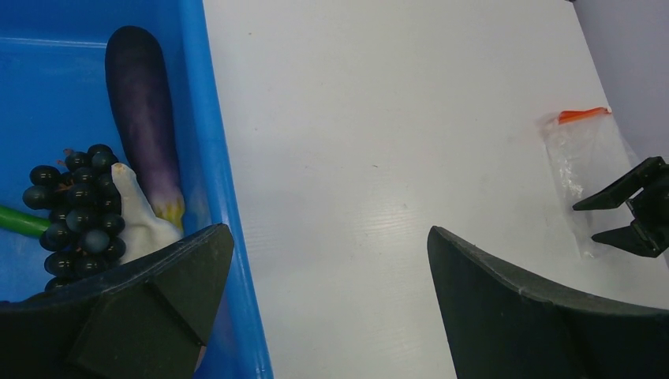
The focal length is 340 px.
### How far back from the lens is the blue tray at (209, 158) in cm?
Its depth is about 22.5 cm.

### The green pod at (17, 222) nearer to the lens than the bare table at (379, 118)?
Yes

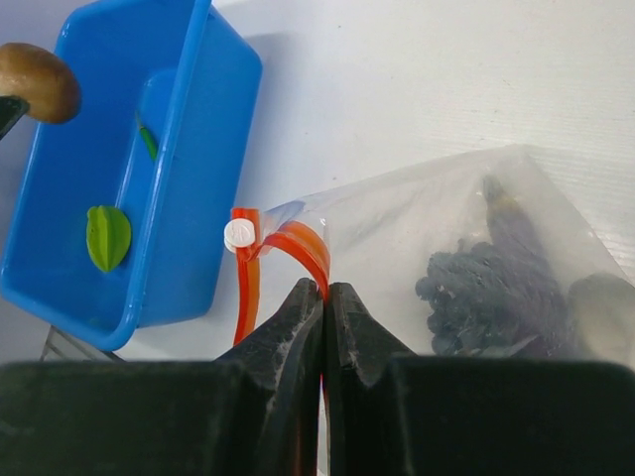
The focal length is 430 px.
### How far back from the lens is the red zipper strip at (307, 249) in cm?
Its depth is about 14.3 cm.

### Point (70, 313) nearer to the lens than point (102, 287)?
Yes

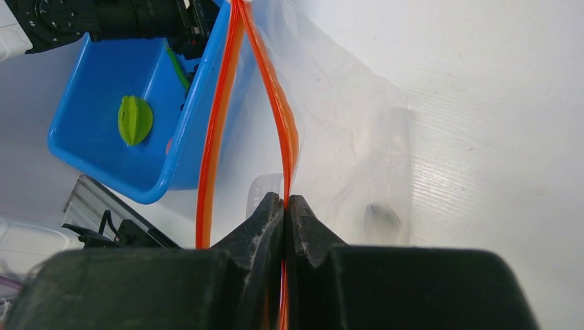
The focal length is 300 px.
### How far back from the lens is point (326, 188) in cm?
Its depth is about 39.2 cm.

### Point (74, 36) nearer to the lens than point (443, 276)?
No

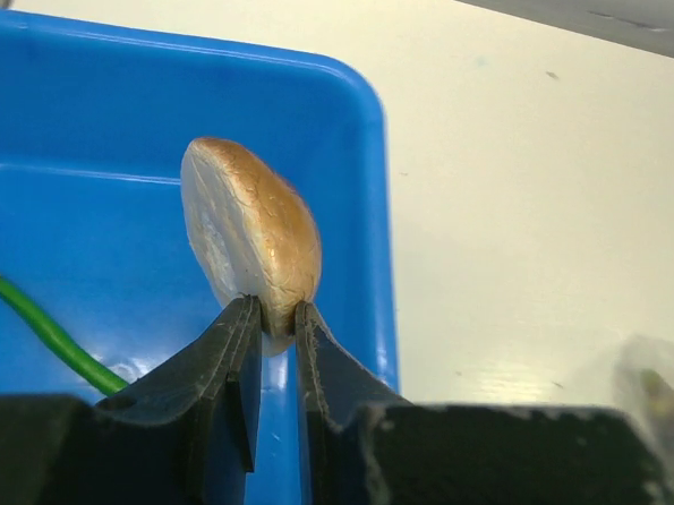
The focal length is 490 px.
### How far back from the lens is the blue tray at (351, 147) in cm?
Its depth is about 30.6 cm.

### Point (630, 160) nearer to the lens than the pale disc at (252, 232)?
No

